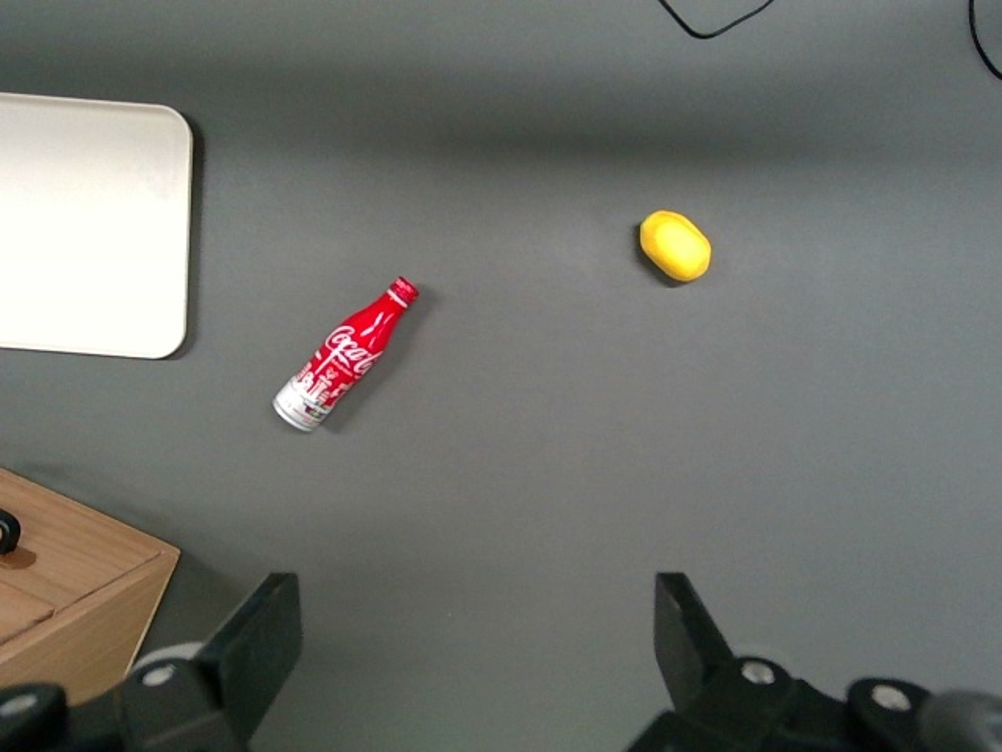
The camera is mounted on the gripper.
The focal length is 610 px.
I'd like to know the width of the yellow lemon. Measure in centimetres. Answer in a sentence.
=> My estimate is 5.4 cm.
If you measured the yellow lemon with a tape, what would you get along its longest side in centimetres? Tell me briefly.
=> Approximately 8.0 cm.
